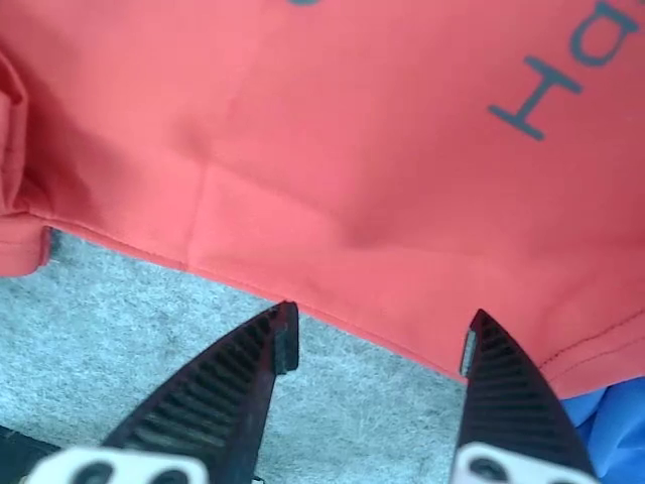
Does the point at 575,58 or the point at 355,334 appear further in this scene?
the point at 355,334

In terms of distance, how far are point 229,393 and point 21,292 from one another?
14.5 cm

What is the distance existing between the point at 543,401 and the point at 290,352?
0.212 ft

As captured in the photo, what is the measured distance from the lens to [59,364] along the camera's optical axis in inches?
8.59

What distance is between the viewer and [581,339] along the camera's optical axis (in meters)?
0.168

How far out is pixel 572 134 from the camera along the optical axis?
0.127 meters

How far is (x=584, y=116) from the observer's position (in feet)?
0.405

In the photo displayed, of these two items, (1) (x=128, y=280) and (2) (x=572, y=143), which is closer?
(2) (x=572, y=143)

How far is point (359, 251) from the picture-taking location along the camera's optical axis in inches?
6.28

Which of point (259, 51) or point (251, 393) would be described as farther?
point (259, 51)

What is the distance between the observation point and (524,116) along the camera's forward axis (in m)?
0.125

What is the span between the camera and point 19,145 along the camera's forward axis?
13.6 centimetres

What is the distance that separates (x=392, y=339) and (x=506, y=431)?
0.328 feet

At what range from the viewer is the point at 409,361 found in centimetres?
19.3

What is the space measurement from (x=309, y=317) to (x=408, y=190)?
0.227ft

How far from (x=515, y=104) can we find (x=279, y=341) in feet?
0.293

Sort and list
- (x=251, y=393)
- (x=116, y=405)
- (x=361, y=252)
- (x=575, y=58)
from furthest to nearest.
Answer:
(x=116, y=405) → (x=361, y=252) → (x=575, y=58) → (x=251, y=393)

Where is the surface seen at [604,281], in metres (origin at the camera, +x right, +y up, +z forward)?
(0.093, -0.013, 0.156)

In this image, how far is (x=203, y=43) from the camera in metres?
0.122

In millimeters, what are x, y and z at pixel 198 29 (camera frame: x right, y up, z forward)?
(-35, 56, 120)

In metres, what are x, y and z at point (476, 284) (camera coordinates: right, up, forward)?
(0.052, -0.015, 0.163)

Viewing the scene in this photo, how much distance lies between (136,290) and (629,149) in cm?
17.6

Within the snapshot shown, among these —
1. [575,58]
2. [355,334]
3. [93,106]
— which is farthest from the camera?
[355,334]
